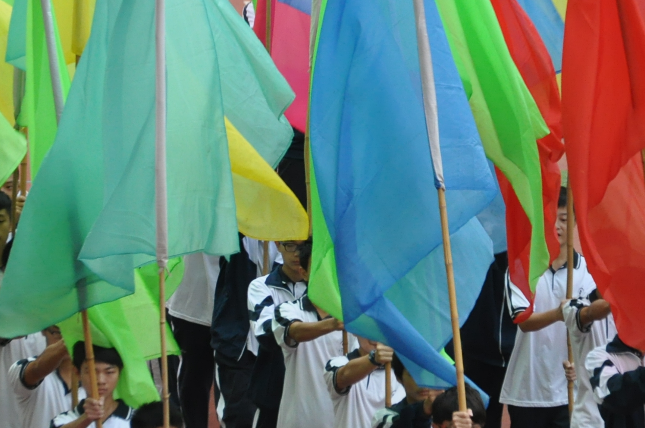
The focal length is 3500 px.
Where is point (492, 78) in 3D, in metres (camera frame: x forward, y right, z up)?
(16.39, 0.80, 0.64)

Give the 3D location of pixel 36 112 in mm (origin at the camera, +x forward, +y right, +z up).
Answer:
(16581, -1352, 482)

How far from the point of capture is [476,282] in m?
15.6

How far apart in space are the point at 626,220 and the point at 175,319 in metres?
4.96

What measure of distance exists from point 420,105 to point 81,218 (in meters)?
1.55

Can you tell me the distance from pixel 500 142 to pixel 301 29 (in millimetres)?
4546

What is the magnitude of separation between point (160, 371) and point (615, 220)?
7.81 feet

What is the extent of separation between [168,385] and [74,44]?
3.54 metres

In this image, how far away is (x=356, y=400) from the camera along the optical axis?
17044 millimetres

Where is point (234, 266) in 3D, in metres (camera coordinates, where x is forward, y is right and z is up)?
(20.46, -0.51, -0.31)

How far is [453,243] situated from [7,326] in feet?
6.65

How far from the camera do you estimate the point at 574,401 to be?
18.9 m

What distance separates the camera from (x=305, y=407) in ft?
58.7

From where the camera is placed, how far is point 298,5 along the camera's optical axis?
2096 cm

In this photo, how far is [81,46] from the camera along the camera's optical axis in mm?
18732

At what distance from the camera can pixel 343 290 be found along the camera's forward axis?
48.3 ft

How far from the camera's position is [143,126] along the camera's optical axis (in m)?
14.9

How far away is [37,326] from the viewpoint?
1518 centimetres
